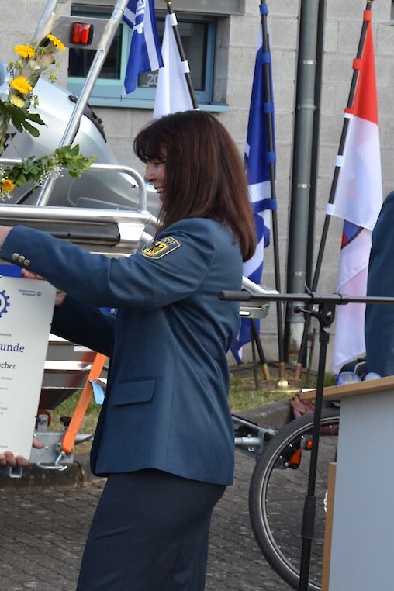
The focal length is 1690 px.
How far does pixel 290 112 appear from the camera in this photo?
14501 mm

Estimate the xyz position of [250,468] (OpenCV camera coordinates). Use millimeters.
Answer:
(323, 1037, 10344)

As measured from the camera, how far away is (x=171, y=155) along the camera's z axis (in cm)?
442

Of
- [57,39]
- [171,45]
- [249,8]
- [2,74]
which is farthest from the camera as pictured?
[249,8]

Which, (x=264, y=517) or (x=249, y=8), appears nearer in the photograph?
(x=264, y=517)

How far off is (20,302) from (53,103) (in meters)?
4.12

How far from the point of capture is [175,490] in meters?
4.32

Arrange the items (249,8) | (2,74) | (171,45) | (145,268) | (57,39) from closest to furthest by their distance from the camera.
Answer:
(145,268), (57,39), (2,74), (171,45), (249,8)

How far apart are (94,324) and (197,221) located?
1.64ft

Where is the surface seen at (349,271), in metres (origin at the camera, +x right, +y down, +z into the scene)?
(1.05, -0.17, 11.80)

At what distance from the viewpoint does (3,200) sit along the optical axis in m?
7.49

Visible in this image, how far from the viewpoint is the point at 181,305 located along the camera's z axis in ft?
14.3

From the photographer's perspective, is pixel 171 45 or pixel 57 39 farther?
pixel 171 45

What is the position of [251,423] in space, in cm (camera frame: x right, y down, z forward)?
(28, 66, 879)

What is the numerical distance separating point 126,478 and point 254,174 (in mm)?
8603

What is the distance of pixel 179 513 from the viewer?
4337 mm

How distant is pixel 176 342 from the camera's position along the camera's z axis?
436 centimetres

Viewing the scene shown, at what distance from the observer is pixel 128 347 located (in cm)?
440

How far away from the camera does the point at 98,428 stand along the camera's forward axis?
447 centimetres

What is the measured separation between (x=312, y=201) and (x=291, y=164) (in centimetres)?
36

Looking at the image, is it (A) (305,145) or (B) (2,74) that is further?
(A) (305,145)

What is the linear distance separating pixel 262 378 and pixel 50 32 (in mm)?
5861

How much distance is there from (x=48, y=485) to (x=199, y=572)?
4.87 metres
